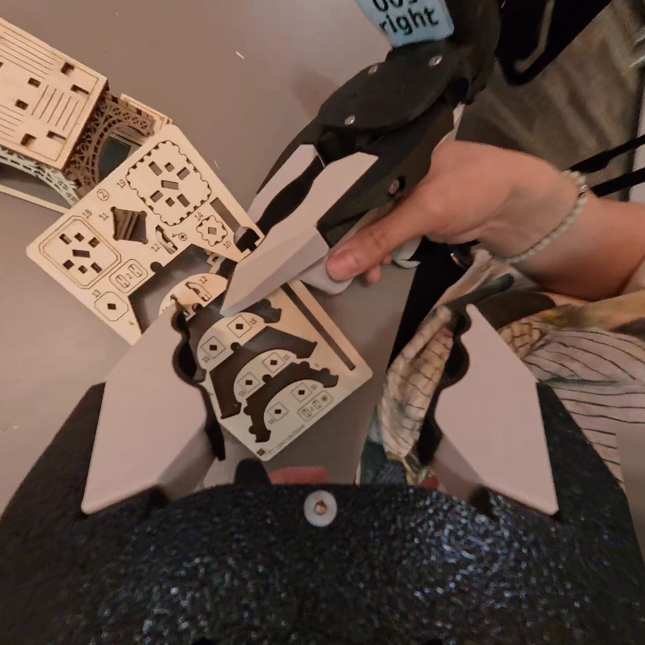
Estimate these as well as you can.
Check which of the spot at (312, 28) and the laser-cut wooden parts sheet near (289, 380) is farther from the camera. spot at (312, 28)
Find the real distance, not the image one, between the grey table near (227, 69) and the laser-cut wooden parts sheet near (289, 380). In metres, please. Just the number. 0.201
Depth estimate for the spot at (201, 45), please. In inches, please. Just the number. 6.6
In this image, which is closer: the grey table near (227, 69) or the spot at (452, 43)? spot at (452, 43)
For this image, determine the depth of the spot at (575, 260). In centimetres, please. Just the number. 23.1
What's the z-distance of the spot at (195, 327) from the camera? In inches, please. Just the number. 5.8
